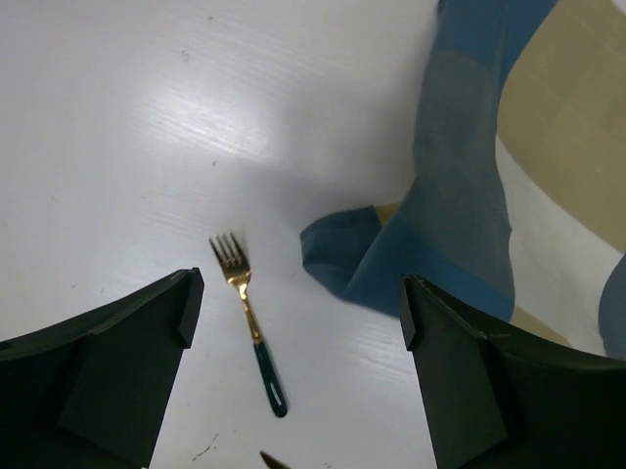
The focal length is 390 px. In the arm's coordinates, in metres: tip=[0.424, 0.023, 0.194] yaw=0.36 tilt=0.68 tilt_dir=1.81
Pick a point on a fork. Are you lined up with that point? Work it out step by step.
Fork: pixel (229, 253)
Where the gripper would land if lowered vertically: (287, 213)
Gap right in the picture ≈ -0.049 m
Gap up in the picture ≈ -0.034 m
Picture right, in the arm's axes = (cos(yaw), sin(yaw)) = (cos(0.36), sin(0.36)) = (0.936, 0.352)
Picture up, in the arm's axes = (-sin(yaw), cos(yaw)) = (-0.352, 0.936)
Move = gap right × picture right + gap up × picture up = -0.049 × (0.936, 0.352) + (-0.034) × (-0.352, 0.936) = (-0.034, -0.049) m
Target = tip + move = (0.424, 0.023) + (-0.034, -0.049) = (0.390, -0.026) m
Length of the move = √((-0.034)² + (-0.049)²) = 0.060 m
Lined up (within 0.02 m)? 0.060 ≥ 0.02, so no
